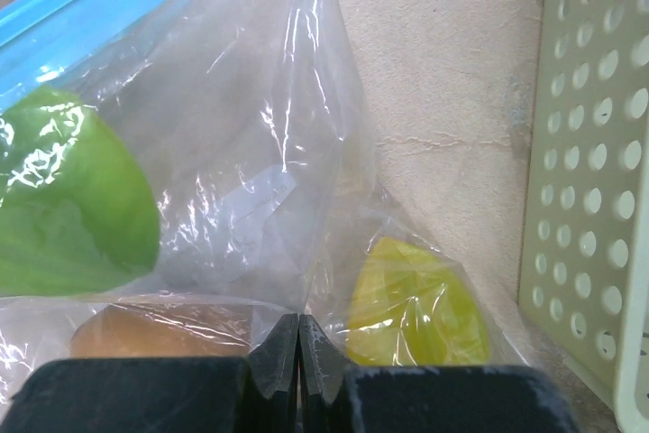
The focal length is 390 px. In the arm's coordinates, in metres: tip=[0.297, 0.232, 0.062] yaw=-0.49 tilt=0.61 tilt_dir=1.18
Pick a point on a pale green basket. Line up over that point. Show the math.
Pale green basket: at (601, 236)
Where the gripper would land: (305, 279)
Gap right in the picture: about 0.100 m
Gap up in the picture: about 0.034 m
Picture right, in the arm's axes = (cos(yaw), sin(yaw)) = (cos(-0.49), sin(-0.49)) = (0.882, -0.471)
Picture up, in the arm's axes = (-sin(yaw), cos(yaw)) = (0.471, 0.882)
Move = gap right * picture right + gap up * picture up = 0.100 * (0.882, -0.471) + 0.034 * (0.471, 0.882) = (0.104, -0.017) m
Goal = tip + move = (0.297, 0.232) + (0.104, -0.017) = (0.401, 0.215) m
Distance to move = sqrt(0.104^2 + (-0.017)^2) = 0.105 m
Lined up already (within 0.02 m)? 0.105 >= 0.02, so no
